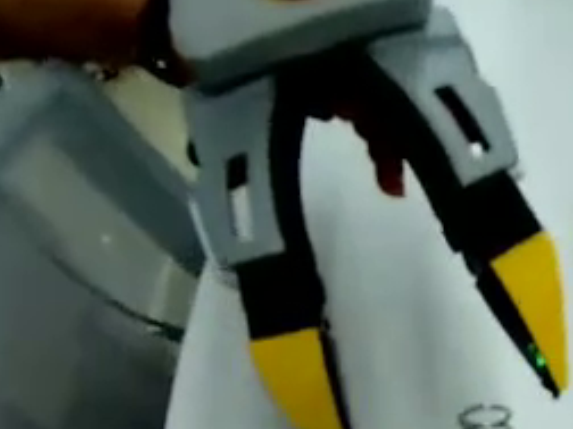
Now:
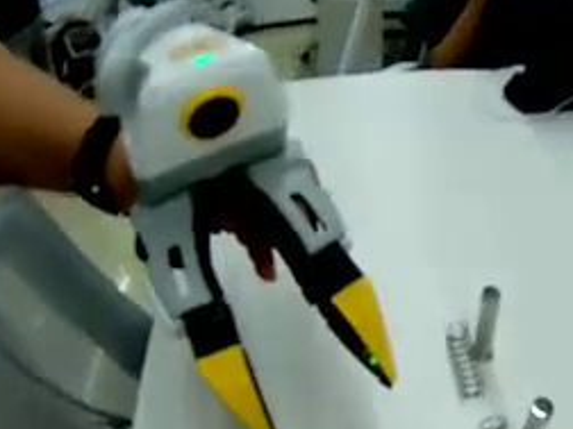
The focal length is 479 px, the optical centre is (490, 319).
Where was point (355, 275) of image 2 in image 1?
moved
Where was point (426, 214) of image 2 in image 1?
[548, 118]
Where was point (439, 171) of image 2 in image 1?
[560, 77]
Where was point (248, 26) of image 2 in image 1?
out of view
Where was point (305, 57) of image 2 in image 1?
out of view
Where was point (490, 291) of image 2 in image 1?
out of view
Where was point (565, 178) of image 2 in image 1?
out of view
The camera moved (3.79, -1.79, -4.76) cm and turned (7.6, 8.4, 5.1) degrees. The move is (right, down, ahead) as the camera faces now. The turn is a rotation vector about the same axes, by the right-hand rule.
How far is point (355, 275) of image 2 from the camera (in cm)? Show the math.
In image 1: it moved, so can't triangulate
Estimated depth ≈ 20.7 cm
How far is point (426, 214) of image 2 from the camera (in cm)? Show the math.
In image 1: (548, 118)
Lens distortion: too large to triangulate
Estimated depth ≈ 42.3 cm
